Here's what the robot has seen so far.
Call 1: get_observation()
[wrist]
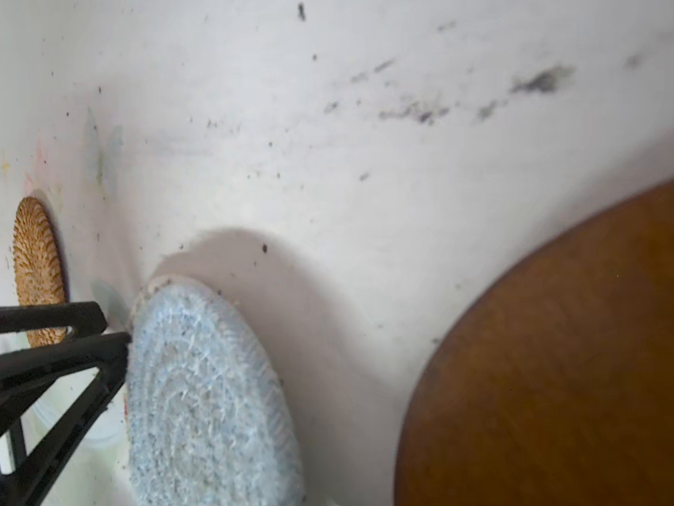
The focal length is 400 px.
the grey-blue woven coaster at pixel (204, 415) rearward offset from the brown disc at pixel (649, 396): 54 mm
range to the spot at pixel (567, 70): 69 mm
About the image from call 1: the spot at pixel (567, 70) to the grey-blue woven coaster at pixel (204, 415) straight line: 108 mm
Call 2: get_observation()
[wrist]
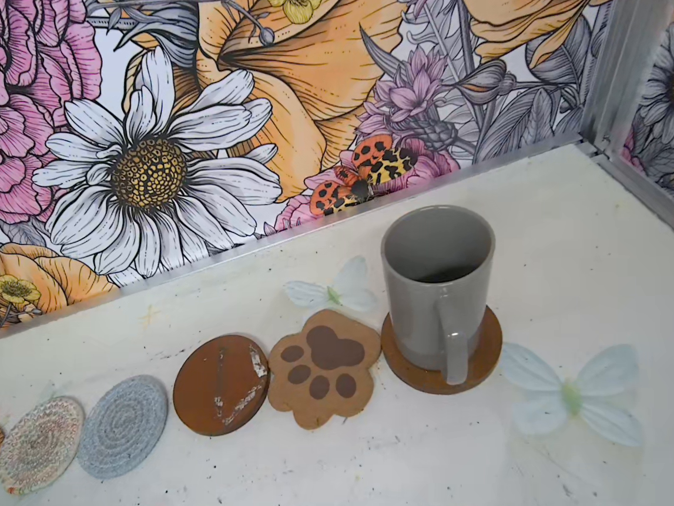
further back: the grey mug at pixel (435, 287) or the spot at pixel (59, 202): the spot at pixel (59, 202)
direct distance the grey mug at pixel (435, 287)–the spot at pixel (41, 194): 485 mm
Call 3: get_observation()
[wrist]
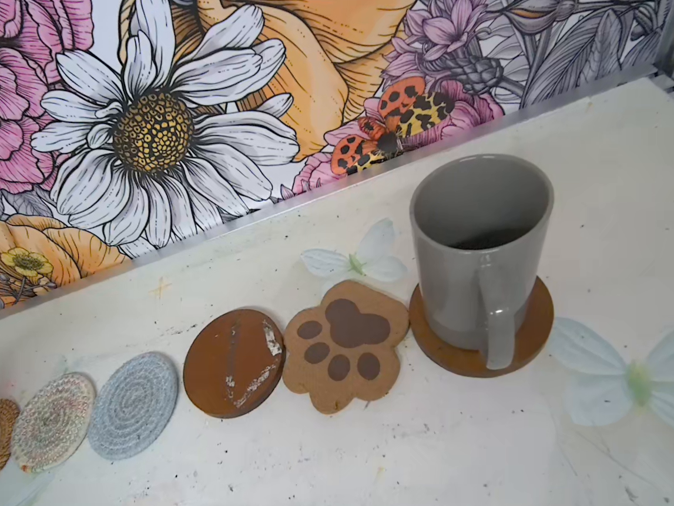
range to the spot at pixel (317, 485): 294 mm
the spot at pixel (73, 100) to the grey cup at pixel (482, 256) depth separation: 170 mm
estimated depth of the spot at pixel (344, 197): 497 mm
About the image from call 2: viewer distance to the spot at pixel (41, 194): 467 mm
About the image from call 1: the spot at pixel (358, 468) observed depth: 91 mm
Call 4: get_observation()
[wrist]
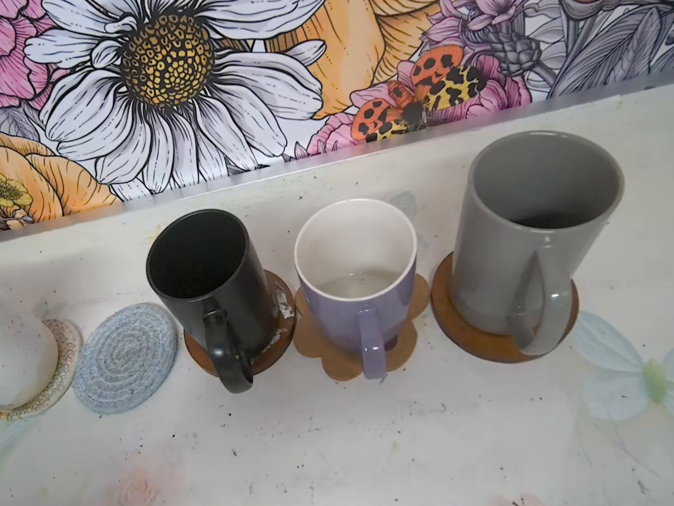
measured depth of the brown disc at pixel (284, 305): 363 mm
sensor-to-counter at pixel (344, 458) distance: 287 mm
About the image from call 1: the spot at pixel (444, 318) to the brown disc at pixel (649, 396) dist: 33 mm
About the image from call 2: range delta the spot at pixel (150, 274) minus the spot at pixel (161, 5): 189 mm
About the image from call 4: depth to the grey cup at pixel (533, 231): 238 mm
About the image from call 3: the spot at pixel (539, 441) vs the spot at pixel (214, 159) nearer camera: the spot at pixel (539, 441)
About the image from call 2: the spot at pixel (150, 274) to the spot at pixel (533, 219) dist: 521 mm
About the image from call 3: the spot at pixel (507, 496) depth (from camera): 266 mm
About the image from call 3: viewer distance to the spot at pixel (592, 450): 275 mm
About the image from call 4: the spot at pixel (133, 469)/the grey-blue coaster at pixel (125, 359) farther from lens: the grey-blue coaster at pixel (125, 359)
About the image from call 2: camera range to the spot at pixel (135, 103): 438 mm
